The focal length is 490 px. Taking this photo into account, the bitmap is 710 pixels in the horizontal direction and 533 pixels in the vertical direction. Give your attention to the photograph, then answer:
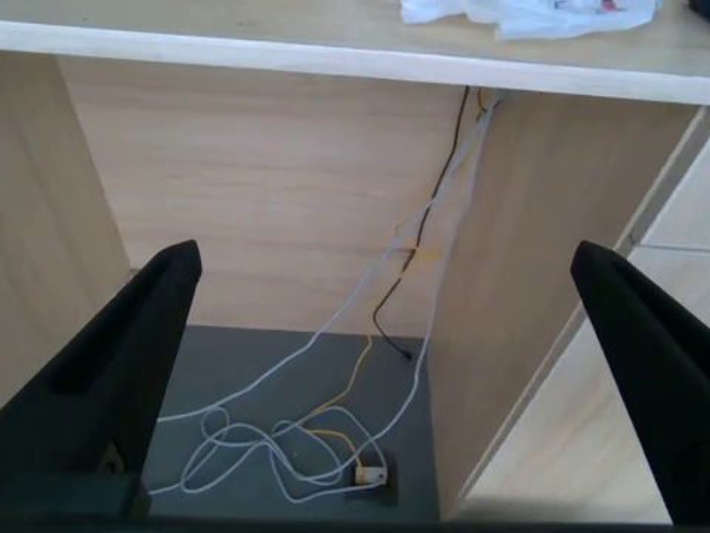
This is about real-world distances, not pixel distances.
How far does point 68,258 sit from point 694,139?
0.966m

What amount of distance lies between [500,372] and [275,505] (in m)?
0.610

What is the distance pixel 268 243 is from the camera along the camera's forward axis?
1.145m

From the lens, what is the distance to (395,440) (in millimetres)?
1178

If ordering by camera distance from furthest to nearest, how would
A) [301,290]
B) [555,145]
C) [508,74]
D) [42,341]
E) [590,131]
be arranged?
[301,290]
[42,341]
[555,145]
[590,131]
[508,74]

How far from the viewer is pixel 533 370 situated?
25.77 inches

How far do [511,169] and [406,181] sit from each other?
0.270m

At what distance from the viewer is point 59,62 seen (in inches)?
34.51

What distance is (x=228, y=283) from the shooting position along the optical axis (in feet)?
4.081

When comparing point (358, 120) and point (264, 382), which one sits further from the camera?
point (264, 382)

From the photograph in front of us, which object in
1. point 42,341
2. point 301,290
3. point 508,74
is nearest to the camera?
point 508,74

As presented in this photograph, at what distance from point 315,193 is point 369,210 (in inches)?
4.68

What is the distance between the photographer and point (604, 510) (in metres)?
0.886

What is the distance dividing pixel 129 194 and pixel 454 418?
2.701ft

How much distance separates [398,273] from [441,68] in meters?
0.916

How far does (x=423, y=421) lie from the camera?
3.970 feet

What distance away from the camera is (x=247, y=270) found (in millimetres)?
1209

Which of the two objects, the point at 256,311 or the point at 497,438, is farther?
the point at 256,311

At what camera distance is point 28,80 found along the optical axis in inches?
31.57

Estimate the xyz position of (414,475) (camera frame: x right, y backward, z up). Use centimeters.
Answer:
(13.8, -112.8, -48.0)

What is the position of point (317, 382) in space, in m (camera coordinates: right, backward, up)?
(-0.093, -1.260, -0.300)

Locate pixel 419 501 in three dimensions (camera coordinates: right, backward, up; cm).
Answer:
(14.4, -109.7, -52.3)

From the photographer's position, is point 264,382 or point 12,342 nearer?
point 12,342
